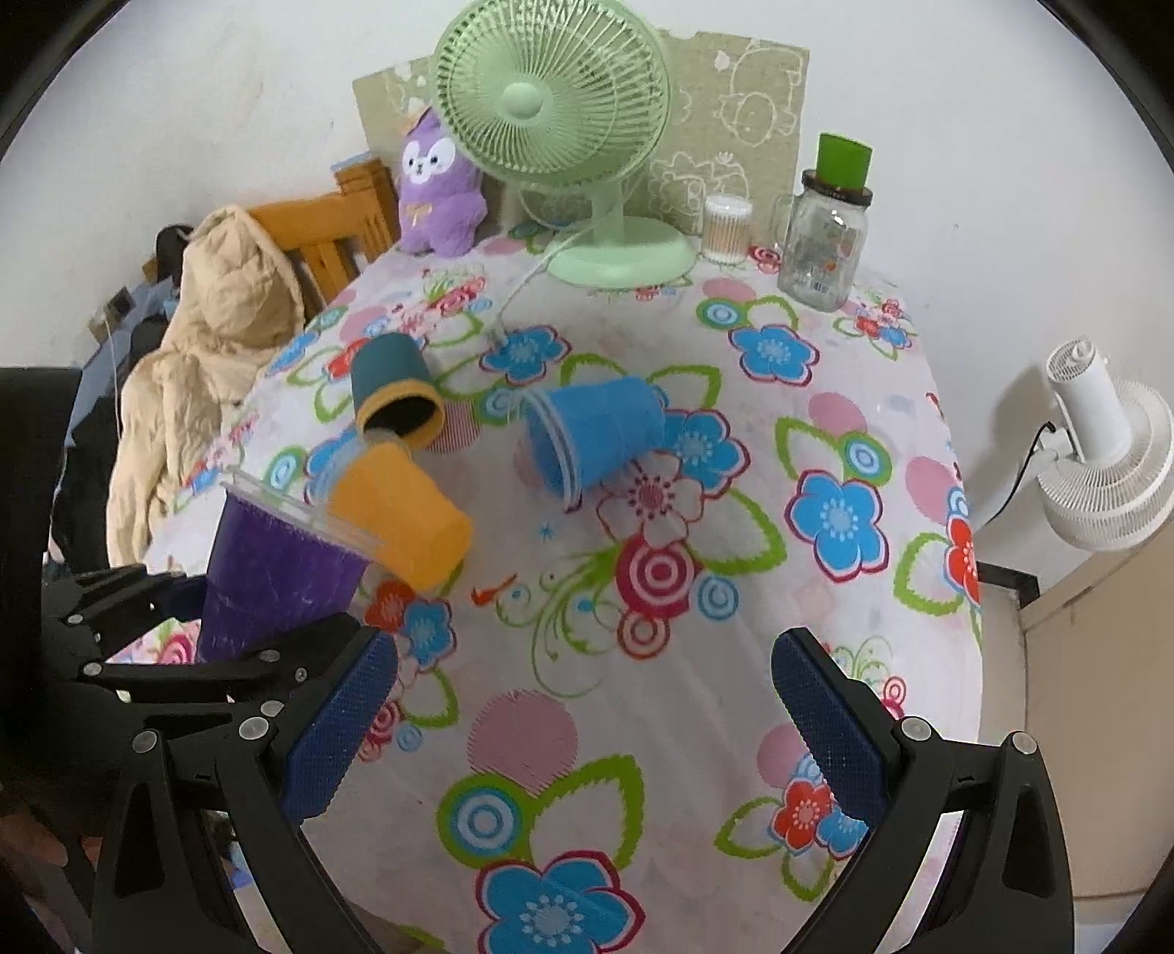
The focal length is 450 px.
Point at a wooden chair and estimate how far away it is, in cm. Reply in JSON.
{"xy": [331, 228], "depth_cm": 55.6}
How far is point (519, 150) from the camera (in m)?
0.291
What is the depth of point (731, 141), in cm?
38.0
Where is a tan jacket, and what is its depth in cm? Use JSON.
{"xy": [213, 346], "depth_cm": 54.5}
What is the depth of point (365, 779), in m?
0.199
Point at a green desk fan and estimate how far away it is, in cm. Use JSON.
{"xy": [558, 125], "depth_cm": 26.0}
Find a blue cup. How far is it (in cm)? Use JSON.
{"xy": [594, 441], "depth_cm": 24.8}
